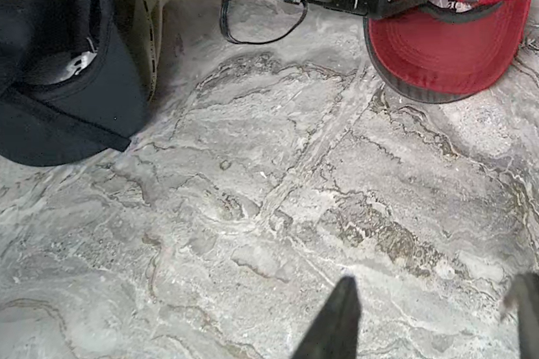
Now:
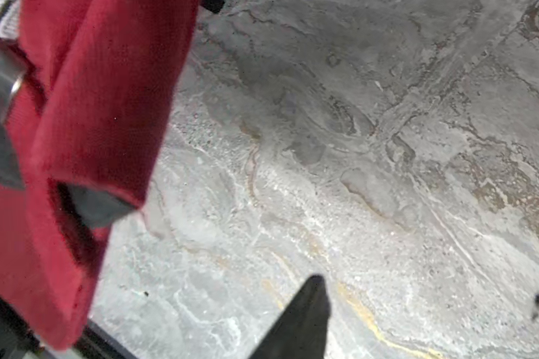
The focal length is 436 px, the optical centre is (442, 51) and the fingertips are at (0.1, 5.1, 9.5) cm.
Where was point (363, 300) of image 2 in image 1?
[250, 352]
